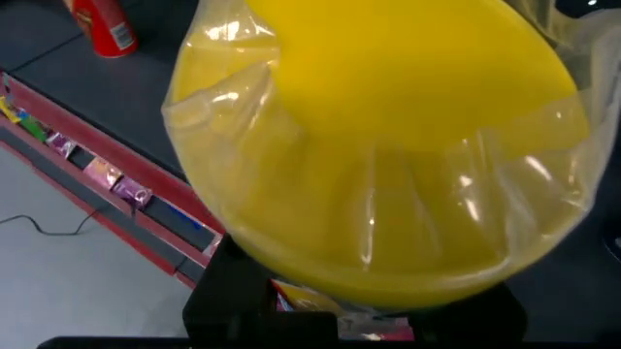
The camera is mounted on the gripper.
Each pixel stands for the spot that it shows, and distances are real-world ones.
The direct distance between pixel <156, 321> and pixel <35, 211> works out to 744 mm.
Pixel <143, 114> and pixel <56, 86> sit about 150 mm from each other.
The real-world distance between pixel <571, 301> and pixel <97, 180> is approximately 993 mm.
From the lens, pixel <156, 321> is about 1143 mm away.
